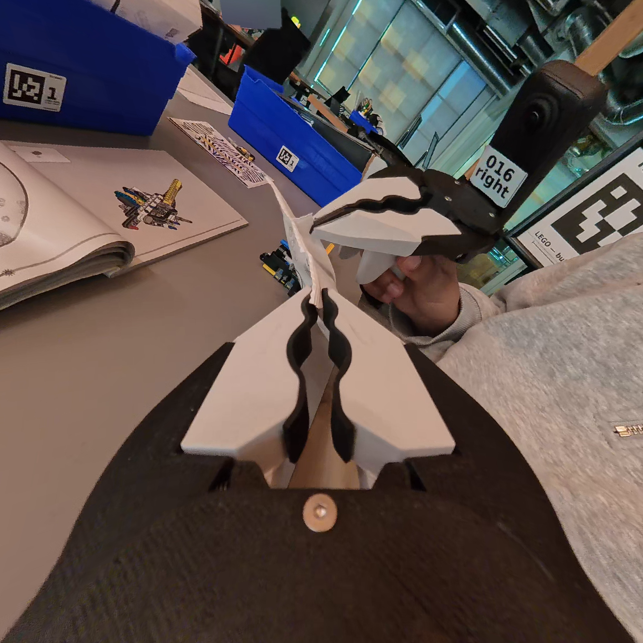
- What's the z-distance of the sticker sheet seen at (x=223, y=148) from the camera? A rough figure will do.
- 47 centimeters
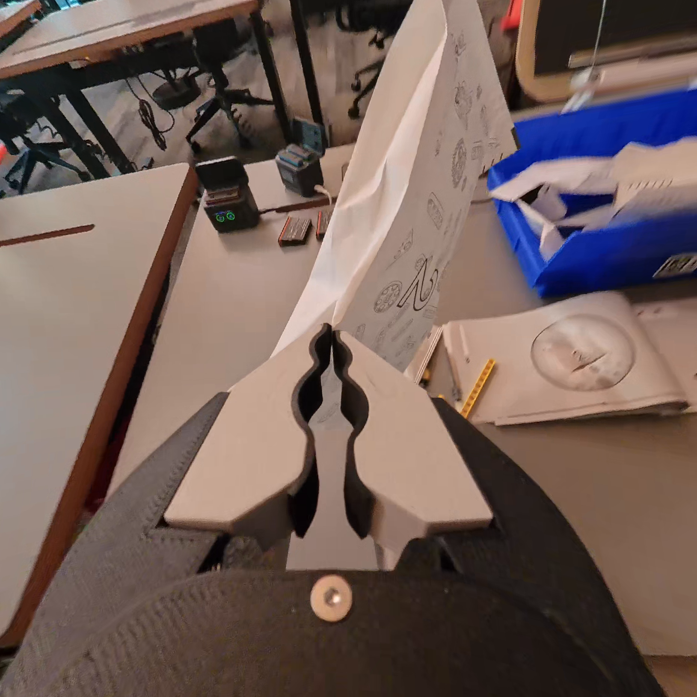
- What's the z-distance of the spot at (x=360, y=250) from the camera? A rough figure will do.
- 14 centimeters
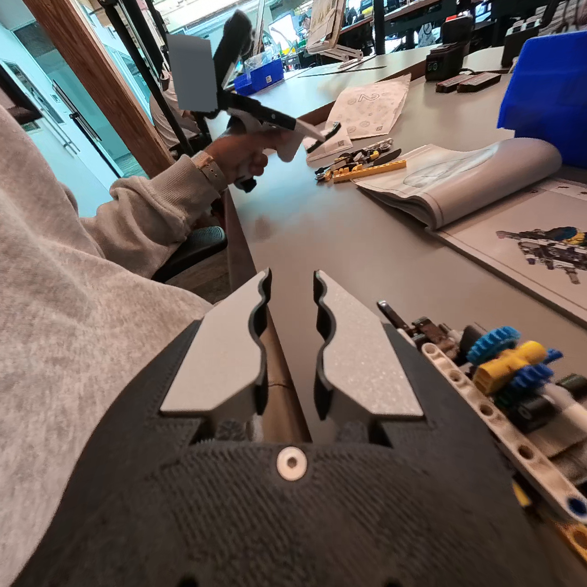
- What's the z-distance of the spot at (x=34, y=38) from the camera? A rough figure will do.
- 404 centimeters
